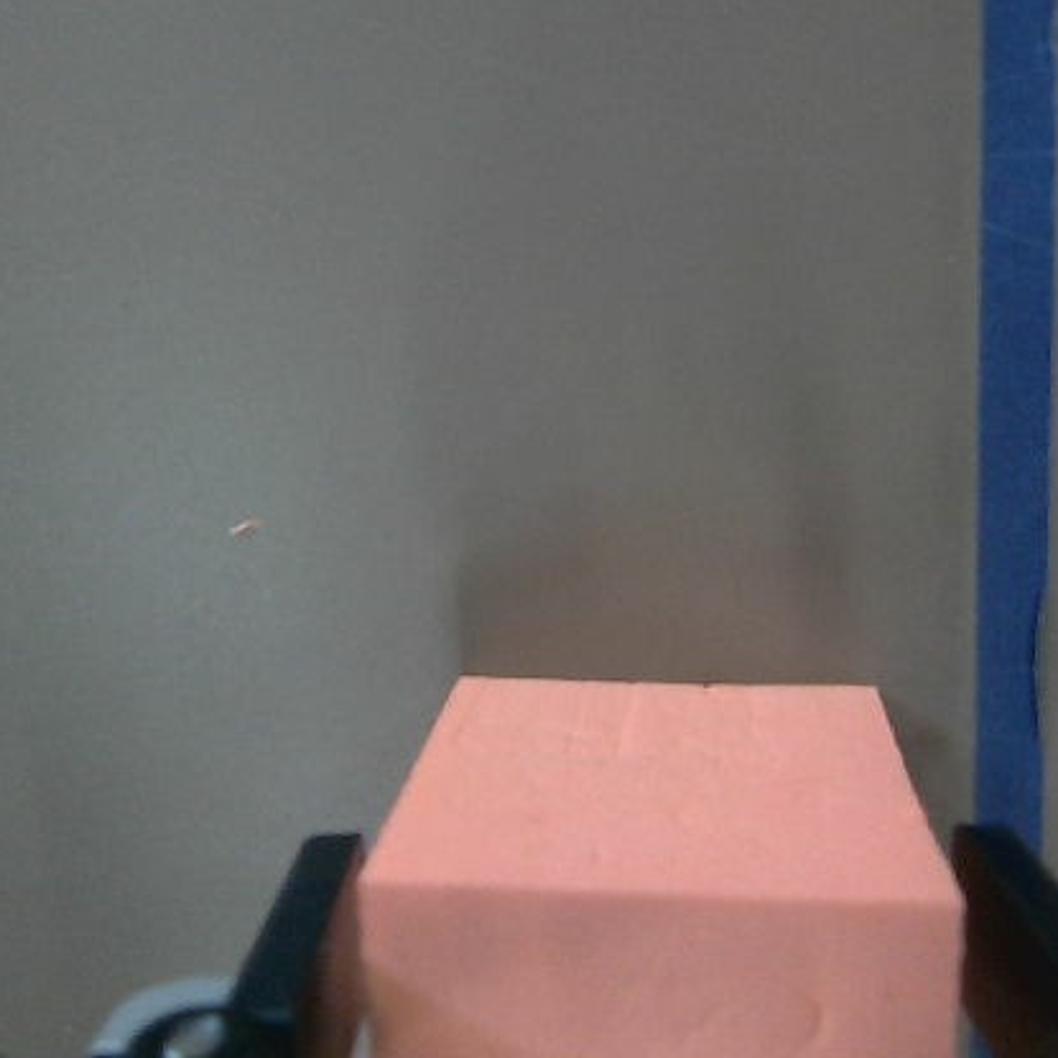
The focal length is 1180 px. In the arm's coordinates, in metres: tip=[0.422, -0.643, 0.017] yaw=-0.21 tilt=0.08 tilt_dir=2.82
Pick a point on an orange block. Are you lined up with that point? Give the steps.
Orange block: pixel (615, 868)
Spot straight below the gripper: (654, 875)
Offset right in the picture ≈ -0.003 m
Offset up in the picture ≈ 0.020 m
Picture right, in the arm's axes = (cos(yaw), sin(yaw)) = (cos(-0.21), sin(-0.21)) = (0.978, -0.208)
Picture up, in the arm's axes = (-sin(yaw), cos(yaw)) = (0.208, 0.978)
Move = offset right × picture right + offset up × picture up = -0.003 × (0.978, -0.208) + 0.020 × (0.208, 0.978) = (0.001, 0.020) m
Target = tip + move = (0.422, -0.643) + (0.001, 0.020) = (0.423, -0.623) m
Distance to move = √(0.001² + 0.020²) = 0.02002 m
Lined up (within 0.02 m)? 0.02002 ≥ 0.02, so no
